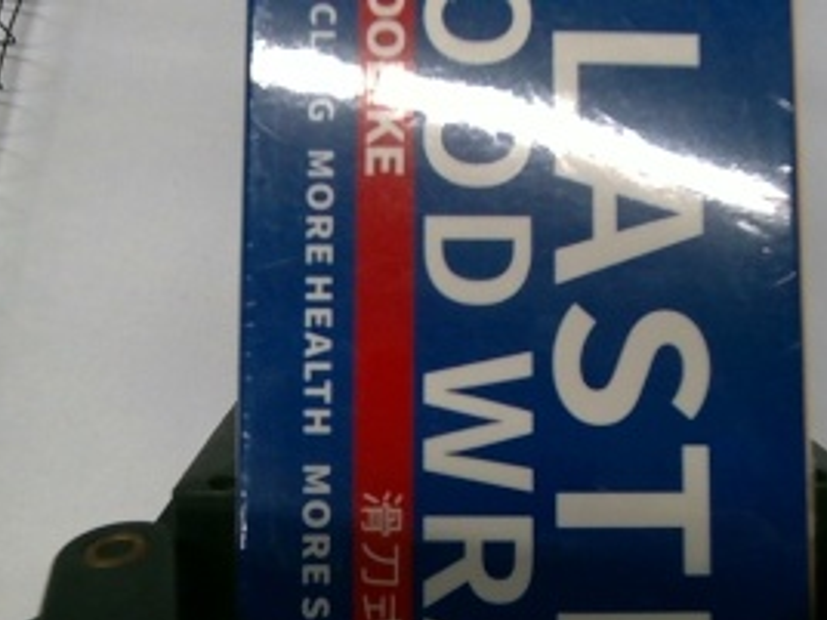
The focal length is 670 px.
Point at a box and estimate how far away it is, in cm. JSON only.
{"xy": [526, 566], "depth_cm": 5.5}
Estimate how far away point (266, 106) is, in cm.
5.6
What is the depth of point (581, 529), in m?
0.055
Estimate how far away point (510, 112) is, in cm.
5.6
